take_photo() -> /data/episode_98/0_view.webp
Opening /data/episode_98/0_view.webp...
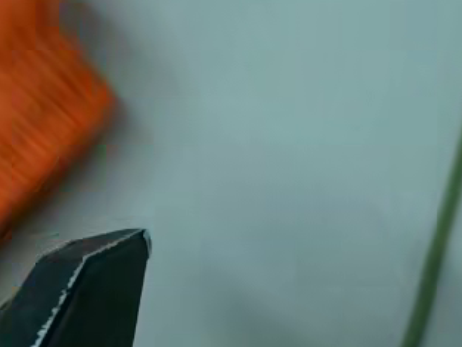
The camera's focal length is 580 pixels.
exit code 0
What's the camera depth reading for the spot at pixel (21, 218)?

16.7 cm.

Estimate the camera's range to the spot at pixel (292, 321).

14.4 cm.

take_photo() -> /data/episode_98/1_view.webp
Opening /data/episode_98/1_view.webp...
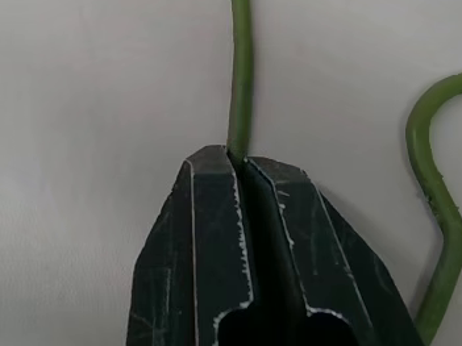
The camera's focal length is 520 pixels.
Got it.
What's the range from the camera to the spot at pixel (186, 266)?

6.5 cm.

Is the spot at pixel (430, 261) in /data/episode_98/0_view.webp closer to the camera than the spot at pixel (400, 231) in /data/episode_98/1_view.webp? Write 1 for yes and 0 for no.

0

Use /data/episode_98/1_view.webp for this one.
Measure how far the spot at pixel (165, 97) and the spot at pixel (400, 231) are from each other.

5.4 cm.

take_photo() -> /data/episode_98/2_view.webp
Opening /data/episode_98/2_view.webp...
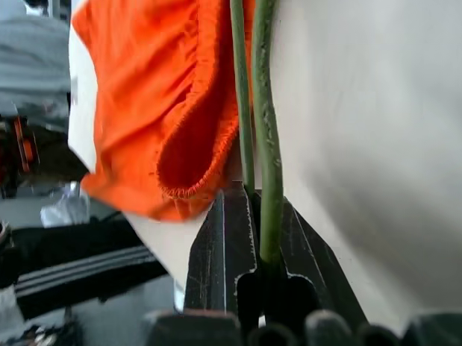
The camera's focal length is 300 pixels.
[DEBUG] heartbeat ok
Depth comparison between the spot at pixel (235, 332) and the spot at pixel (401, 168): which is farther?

The spot at pixel (401, 168).

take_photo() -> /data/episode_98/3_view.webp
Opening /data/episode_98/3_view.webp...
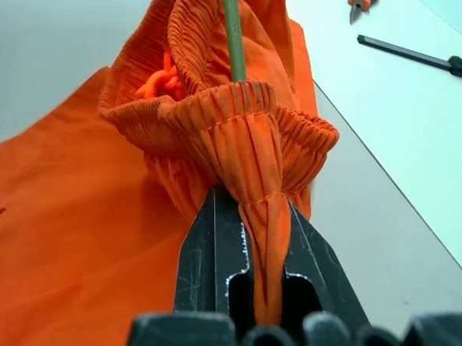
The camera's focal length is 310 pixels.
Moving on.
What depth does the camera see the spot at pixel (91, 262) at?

20.0 cm.

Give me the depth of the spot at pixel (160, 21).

14.5 cm.

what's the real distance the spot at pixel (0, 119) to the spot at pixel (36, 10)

16.1 cm.

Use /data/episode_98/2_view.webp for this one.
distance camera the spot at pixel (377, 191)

10.2 cm.

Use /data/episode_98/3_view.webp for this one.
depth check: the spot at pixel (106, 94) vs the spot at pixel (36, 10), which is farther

The spot at pixel (36, 10).

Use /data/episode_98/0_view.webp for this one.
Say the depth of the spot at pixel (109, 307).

7.9 cm.

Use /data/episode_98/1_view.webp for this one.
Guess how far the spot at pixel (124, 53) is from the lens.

11.2 cm.

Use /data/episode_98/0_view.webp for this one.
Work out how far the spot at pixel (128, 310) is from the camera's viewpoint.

8.9 cm.

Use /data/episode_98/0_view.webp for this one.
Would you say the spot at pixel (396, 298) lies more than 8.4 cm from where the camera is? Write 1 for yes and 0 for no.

1

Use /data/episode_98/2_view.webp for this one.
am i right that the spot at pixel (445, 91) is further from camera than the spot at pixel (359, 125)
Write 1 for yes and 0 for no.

0

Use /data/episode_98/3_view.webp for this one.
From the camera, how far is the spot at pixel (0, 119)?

24.6 cm.

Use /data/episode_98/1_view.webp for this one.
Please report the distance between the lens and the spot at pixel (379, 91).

11.0 cm.

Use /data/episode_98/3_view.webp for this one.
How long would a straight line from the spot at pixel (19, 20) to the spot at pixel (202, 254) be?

37.8 cm.

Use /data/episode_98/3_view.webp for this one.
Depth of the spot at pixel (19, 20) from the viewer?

31.4 cm.

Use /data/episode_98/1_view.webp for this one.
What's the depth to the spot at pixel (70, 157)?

10.6 cm.

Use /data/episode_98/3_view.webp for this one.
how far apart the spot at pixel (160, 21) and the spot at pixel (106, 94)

4.4 cm.

